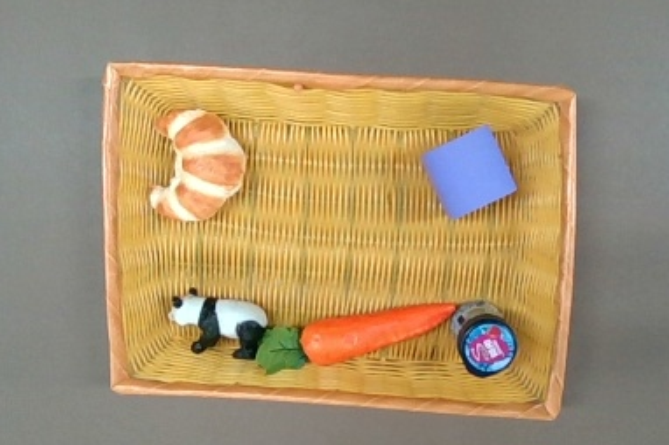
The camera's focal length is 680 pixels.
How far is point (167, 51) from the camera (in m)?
0.624
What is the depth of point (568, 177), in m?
0.568
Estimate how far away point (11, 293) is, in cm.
65.0
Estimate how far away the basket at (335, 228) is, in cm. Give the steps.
True span: about 39.8 cm
Edges: (106, 227), (571, 253)
Span in the image = sqrt((571 - 106)^2 + (253 - 227)^2) = 466 px
Distance = focal length * true span / span in the image = 680 * 39.8 / 466 = 58.1 cm
